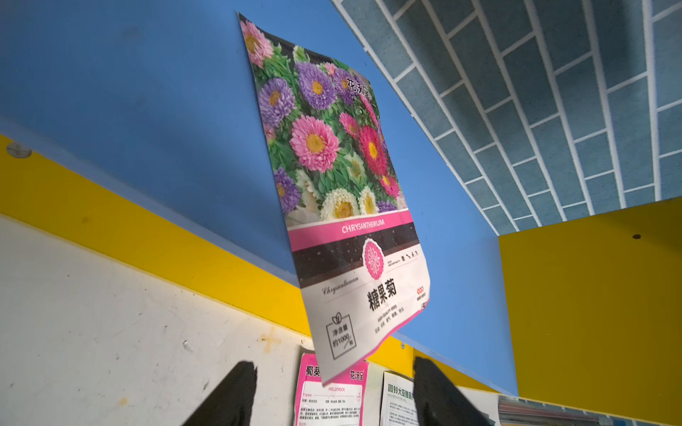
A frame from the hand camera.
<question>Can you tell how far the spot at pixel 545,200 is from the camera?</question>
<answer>Roughly 0.475 meters.</answer>
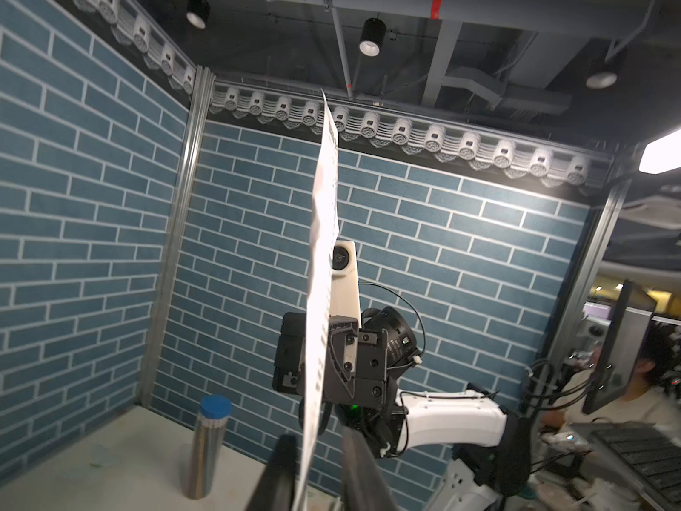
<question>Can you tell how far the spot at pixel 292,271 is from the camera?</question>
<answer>Roughly 0.778 meters.</answer>
